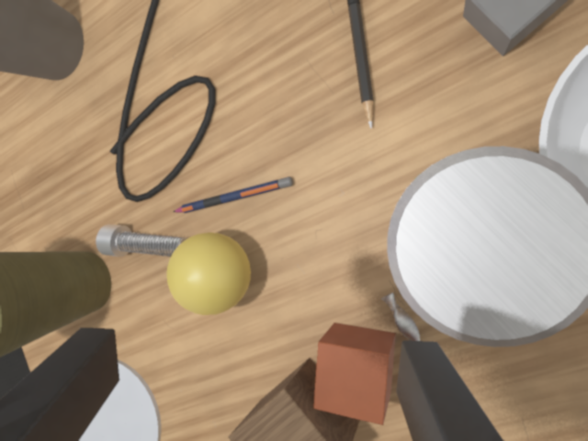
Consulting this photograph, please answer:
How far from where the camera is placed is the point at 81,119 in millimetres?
346

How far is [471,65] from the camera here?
0.25 m

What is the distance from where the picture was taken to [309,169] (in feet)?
0.93

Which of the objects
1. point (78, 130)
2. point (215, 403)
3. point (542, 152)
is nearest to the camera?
point (542, 152)

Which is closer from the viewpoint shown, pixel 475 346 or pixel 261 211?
pixel 475 346

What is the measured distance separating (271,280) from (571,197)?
0.651ft

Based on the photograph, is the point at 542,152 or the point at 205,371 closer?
the point at 542,152

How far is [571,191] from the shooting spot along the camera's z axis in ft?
0.45

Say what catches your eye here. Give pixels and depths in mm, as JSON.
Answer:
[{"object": "cube", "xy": [355, 372], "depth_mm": 236}, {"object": "cup", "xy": [48, 293], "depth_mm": 280}, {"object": "can", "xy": [492, 246], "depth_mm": 146}, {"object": "ball", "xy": [209, 274], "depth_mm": 252}, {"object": "block", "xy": [294, 413], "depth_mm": 238}, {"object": "pencil", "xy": [361, 57], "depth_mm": 259}]

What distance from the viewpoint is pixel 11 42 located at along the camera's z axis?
28.4 centimetres

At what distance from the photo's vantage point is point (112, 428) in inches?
13.60

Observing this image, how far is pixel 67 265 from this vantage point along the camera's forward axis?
307mm

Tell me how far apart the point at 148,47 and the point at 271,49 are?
0.10 m

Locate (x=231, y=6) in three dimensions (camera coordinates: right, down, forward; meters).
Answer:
(-0.045, -0.154, 0.296)

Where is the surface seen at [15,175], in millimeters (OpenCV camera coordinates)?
(-255, -42, 374)

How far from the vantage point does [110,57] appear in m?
0.33

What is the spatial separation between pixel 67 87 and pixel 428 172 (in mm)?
326

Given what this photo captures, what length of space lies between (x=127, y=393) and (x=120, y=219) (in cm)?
14.4
